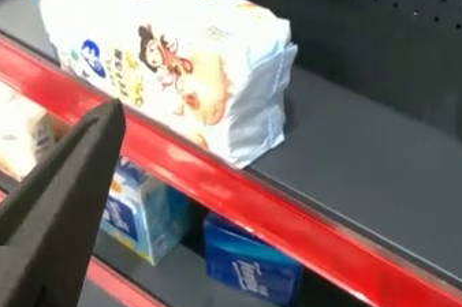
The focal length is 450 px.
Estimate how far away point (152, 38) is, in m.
0.305
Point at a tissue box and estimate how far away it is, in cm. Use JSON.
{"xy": [248, 265], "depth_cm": 64.3}
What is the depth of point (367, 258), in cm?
29.9
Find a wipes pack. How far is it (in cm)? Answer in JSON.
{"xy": [181, 48], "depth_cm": 29.2}
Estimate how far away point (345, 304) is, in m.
0.690
